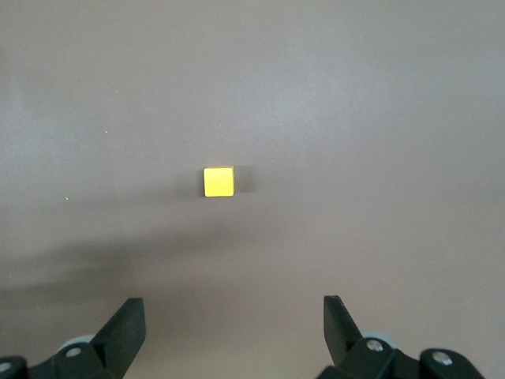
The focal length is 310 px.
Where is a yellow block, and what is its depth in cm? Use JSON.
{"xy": [218, 178], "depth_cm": 53.7}
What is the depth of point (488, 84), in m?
0.563
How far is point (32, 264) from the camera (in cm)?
60.1
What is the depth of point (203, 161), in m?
0.578
